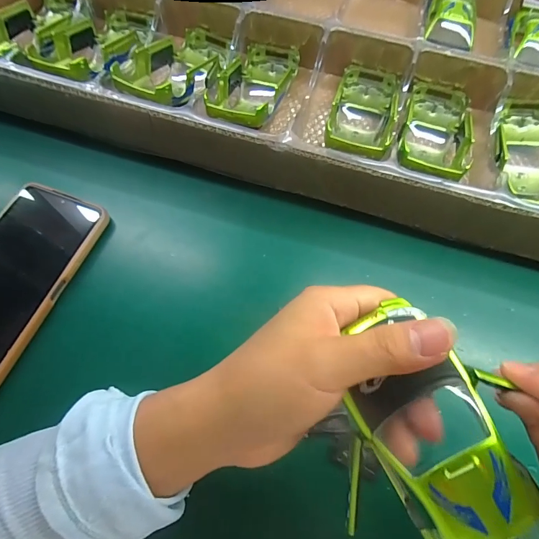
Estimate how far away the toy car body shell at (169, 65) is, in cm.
33.3
